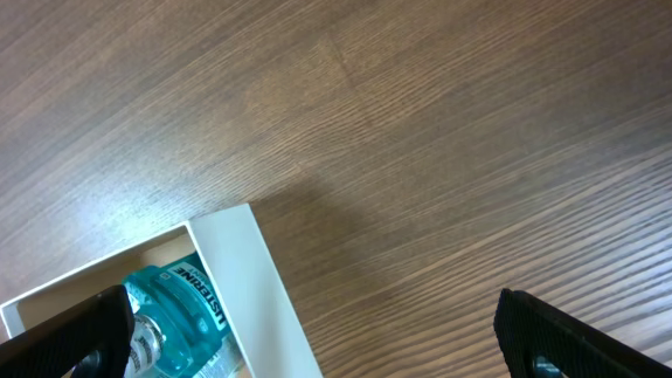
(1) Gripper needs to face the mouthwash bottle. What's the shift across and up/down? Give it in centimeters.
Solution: left 8.8, down 11.8
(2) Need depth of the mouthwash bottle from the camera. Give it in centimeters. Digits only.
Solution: 23.3
